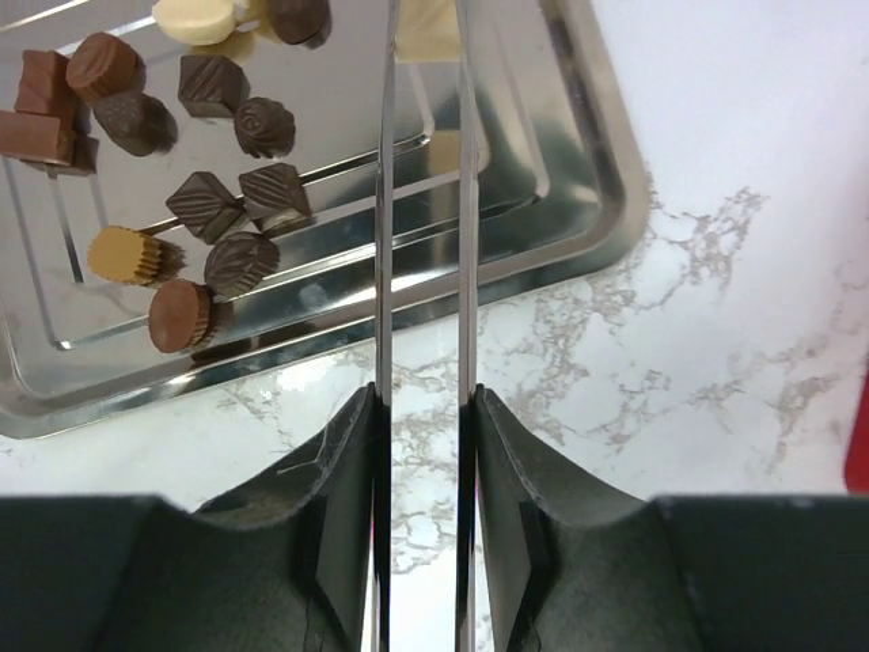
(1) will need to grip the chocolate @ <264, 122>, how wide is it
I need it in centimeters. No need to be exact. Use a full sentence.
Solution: The real-world width of the chocolate @ <264, 122> is close to 3cm.
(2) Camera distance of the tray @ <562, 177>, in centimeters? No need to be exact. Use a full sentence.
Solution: From where the picture was taken, the tray @ <562, 177> is about 25cm away.
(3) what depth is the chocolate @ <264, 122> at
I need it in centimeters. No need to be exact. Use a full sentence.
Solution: The chocolate @ <264, 122> is at a depth of 25cm.
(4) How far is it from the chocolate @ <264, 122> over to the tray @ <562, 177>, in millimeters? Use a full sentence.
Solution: The chocolate @ <264, 122> and the tray @ <562, 177> are 145mm apart.
